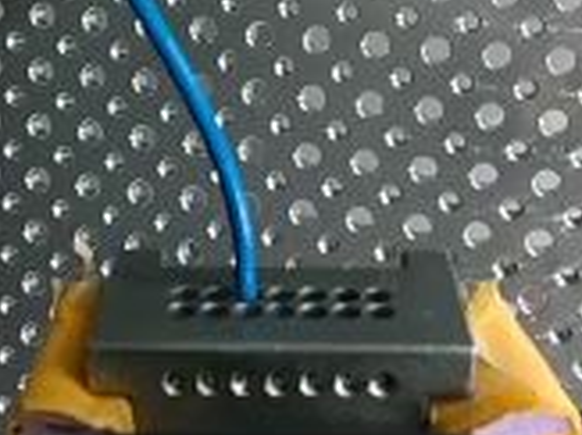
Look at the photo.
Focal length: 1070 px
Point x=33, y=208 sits 395 mm from the camera.
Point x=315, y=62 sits 361 mm from the camera.
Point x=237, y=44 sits 366 mm from the camera.
